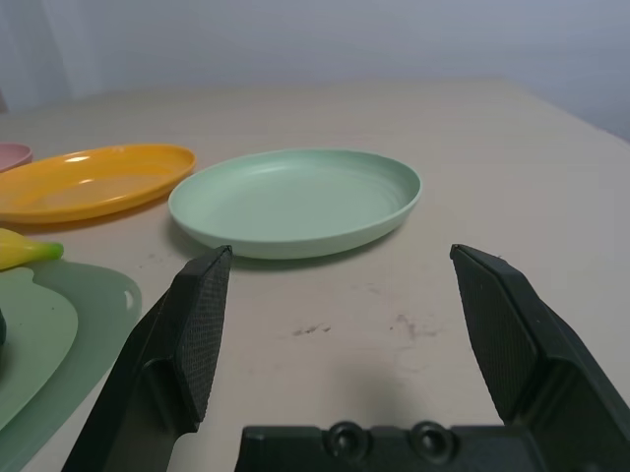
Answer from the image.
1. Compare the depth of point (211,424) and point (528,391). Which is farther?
point (211,424)
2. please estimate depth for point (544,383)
approximately 3.1 inches
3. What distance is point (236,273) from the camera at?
approximately 9.7 inches
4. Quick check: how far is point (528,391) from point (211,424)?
approximately 4.5 inches
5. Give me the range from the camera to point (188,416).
approximately 3.5 inches
